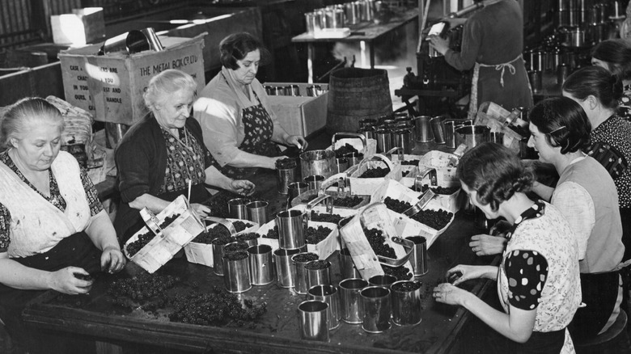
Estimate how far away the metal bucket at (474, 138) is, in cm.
412.9
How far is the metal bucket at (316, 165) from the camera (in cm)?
368.9
